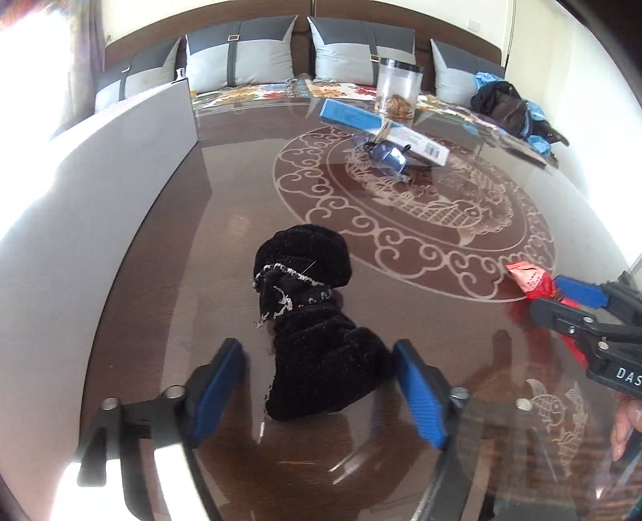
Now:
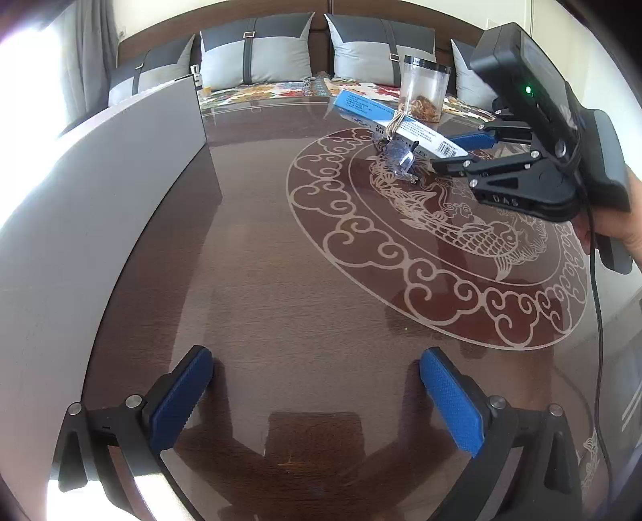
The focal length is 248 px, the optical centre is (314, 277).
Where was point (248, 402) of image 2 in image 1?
[247, 342]
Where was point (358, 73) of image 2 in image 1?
[339, 74]
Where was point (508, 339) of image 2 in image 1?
[472, 292]
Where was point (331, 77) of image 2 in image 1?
[312, 78]
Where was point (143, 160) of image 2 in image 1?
[147, 153]
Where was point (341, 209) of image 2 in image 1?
[320, 191]
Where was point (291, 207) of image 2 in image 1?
[278, 190]
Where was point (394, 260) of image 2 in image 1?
[366, 229]
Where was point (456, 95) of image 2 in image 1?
[434, 93]
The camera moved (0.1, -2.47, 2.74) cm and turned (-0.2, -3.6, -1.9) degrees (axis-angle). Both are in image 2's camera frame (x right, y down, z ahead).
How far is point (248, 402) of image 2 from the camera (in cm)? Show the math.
Same point in image 1: (247, 342)
Lens distortion: too large to triangulate
Depth ~ 10.2 cm
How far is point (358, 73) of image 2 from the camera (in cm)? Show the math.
Same point in image 1: (339, 74)
Lens distortion: too large to triangulate
Depth ~ 83.1 cm
